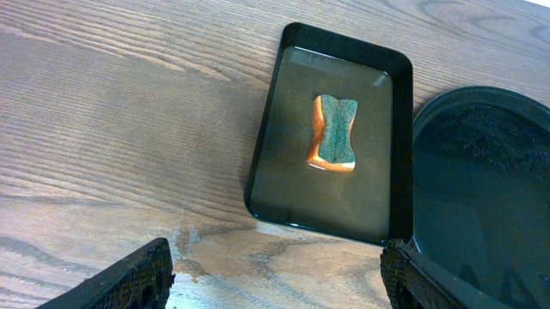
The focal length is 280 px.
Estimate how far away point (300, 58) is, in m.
0.395
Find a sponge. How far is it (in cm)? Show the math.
Pixel: (331, 157)
Opposite edges: (330, 169), (337, 100)
Apparent size = √((337 − 330)² + (169 − 100)²) = 69 px
Physical size ≈ 8.6 cm
Distance from the camera = focal length × physical size ÷ apparent size = 280 × 8.6 ÷ 69 = 34.9 cm
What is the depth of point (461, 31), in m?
0.484
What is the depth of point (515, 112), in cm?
43.1
